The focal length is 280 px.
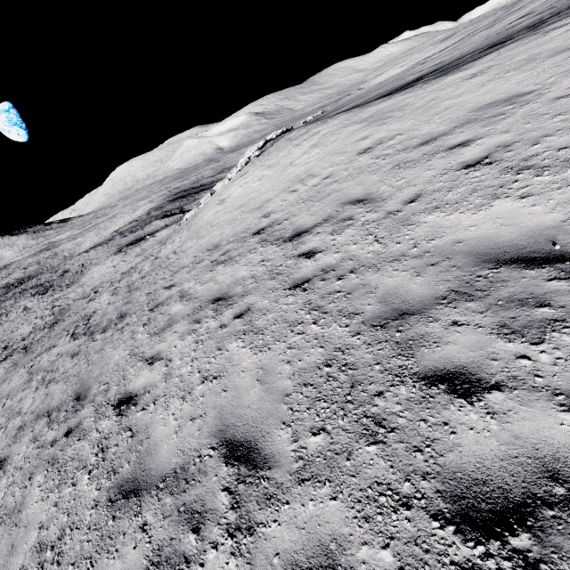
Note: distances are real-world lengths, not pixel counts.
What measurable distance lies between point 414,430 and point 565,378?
4.16 feet

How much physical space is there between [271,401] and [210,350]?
2.10 m

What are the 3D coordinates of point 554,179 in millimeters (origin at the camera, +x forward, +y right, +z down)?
(4203, 3973, -1556)

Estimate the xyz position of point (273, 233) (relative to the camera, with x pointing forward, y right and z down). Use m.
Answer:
(8.26, -0.32, -1.48)

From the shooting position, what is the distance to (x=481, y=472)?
2.11 metres

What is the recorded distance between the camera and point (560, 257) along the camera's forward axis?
3.23 m

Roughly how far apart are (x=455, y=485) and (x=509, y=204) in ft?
13.4

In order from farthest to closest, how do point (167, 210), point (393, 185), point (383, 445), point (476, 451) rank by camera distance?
point (167, 210) → point (393, 185) → point (383, 445) → point (476, 451)

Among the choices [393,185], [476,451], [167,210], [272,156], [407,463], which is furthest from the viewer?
[167,210]

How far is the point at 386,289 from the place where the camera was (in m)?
4.21

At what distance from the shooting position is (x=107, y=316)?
1203 centimetres

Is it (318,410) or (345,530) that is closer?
(345,530)

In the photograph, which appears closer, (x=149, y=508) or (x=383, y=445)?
(x=383, y=445)

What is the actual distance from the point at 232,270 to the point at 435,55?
26.2m

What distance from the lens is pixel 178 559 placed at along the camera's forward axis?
2.68 m

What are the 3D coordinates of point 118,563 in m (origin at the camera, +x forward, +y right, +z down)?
(2.96, -1.73, 2.89)

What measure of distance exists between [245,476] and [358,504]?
1236mm

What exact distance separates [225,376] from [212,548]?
2.11 m

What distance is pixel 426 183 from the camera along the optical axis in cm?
591

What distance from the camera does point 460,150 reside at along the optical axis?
616cm

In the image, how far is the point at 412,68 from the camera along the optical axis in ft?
75.7

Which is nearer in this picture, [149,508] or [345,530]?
[345,530]

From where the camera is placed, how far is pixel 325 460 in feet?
8.83
